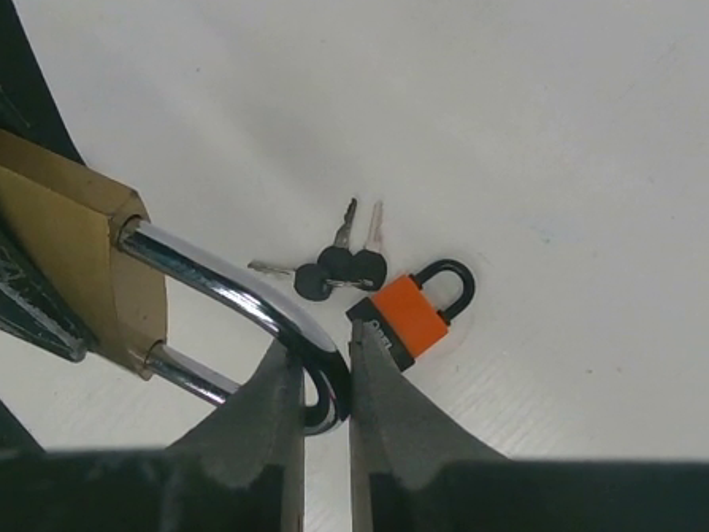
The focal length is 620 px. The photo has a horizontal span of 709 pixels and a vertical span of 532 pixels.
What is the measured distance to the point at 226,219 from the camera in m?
0.380

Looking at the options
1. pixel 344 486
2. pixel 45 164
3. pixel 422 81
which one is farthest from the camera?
pixel 422 81

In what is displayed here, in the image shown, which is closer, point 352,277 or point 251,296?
point 251,296

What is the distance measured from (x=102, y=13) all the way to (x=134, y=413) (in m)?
0.263

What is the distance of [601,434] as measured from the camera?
0.348 metres

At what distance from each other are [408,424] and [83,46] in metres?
0.405

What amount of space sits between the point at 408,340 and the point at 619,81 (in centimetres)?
19.9

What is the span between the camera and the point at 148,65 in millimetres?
397

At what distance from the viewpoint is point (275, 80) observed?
0.389 metres

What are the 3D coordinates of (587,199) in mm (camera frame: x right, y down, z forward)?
(136, -39, 364)

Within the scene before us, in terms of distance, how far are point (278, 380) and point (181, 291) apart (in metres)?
0.288

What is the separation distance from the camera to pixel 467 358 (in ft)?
1.178

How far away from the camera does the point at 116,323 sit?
0.141 m

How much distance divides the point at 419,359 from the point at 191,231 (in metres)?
0.160

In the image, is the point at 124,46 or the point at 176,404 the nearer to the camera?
the point at 176,404

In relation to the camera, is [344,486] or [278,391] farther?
[344,486]

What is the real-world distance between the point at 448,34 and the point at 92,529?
392 mm

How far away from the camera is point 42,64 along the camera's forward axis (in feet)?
1.324

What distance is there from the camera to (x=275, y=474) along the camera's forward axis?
0.067m

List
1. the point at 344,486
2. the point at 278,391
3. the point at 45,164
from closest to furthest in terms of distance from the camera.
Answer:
the point at 278,391 < the point at 45,164 < the point at 344,486

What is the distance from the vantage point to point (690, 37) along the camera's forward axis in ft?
1.219

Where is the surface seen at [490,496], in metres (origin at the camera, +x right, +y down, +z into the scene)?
(0.007, 0.012, 0.032)

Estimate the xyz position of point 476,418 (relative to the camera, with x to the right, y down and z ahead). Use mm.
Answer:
(69, 87, 354)
